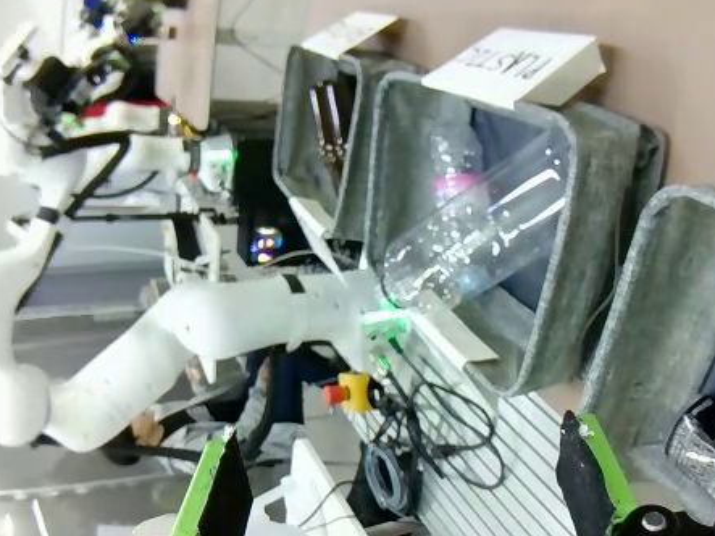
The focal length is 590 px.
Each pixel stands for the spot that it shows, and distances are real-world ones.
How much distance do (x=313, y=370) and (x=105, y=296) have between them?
108.14 inches

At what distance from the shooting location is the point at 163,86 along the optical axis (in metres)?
2.06

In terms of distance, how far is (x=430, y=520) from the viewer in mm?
923

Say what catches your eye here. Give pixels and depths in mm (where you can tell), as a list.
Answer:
- PLASTIC basket [620,165]: 366 mm
- clear plastic bottle [483,228]

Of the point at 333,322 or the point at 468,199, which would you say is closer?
the point at 468,199

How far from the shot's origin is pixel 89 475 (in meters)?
2.92

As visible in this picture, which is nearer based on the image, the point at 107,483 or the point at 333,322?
the point at 333,322

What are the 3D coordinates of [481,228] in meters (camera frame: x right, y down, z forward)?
(0.100, -0.033, 0.466)

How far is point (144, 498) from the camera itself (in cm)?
291.2

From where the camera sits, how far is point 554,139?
1.296ft

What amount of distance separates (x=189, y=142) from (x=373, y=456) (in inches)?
46.91

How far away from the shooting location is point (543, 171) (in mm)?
408

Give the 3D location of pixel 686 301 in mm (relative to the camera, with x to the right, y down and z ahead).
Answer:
(214, 19, 340)

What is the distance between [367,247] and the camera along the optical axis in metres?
0.64

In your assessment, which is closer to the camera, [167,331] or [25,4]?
[167,331]

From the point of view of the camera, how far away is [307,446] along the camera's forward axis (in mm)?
1139

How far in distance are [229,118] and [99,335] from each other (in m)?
2.69

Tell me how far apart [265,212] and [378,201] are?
1.72m
